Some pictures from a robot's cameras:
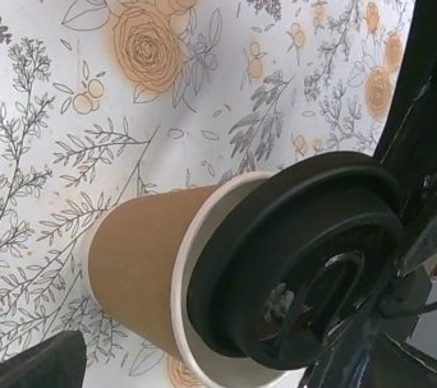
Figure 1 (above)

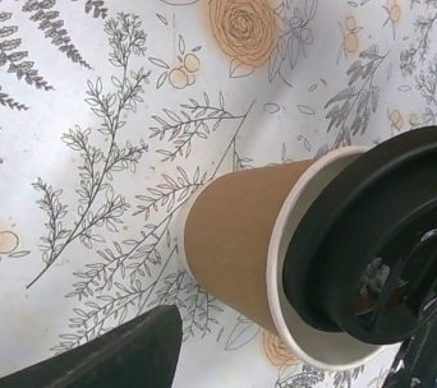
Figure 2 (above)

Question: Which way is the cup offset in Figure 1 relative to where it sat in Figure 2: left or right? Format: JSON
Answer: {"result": "left"}

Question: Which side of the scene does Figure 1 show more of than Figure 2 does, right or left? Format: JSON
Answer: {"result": "right"}

